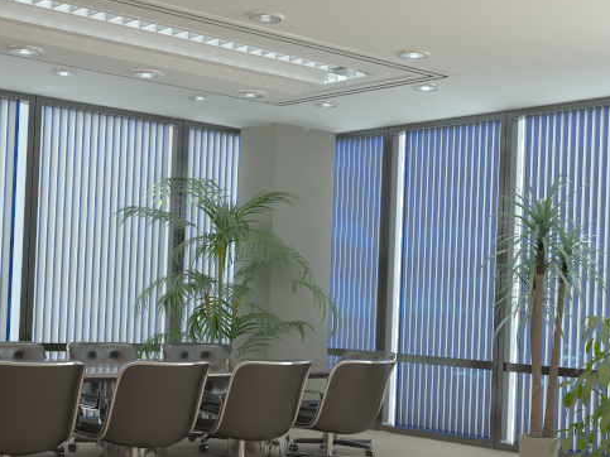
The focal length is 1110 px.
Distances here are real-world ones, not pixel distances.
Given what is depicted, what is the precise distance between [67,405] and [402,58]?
11.5 feet

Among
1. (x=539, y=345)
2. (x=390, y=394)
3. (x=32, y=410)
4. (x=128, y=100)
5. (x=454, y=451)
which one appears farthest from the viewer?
(x=390, y=394)

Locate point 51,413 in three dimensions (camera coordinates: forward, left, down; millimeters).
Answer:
(6348, 1453, 1060)

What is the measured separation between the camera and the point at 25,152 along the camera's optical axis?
1020 centimetres

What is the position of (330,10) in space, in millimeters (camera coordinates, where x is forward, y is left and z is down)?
(6918, -156, -1334)

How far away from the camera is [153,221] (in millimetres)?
10358

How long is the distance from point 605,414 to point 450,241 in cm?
333

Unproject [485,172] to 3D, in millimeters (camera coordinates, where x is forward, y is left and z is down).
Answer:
(10337, -1674, -517)

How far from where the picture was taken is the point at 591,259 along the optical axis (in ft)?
30.9

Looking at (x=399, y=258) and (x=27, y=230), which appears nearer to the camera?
(x=27, y=230)

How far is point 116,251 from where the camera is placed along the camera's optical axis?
10930mm

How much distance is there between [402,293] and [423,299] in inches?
14.8

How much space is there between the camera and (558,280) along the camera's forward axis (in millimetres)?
9661

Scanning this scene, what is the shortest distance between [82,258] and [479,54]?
4.57m

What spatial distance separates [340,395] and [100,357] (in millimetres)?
2289

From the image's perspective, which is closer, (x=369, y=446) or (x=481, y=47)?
(x=481, y=47)

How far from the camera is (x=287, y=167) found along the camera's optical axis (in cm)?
1131

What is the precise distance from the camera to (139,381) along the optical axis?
21.9 ft

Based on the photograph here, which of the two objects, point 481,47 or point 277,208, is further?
point 277,208

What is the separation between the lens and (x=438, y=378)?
34.7 feet

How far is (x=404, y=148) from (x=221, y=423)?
4707mm

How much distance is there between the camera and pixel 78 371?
21.2 ft

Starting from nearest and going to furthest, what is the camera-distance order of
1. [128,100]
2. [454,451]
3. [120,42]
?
[120,42]
[454,451]
[128,100]
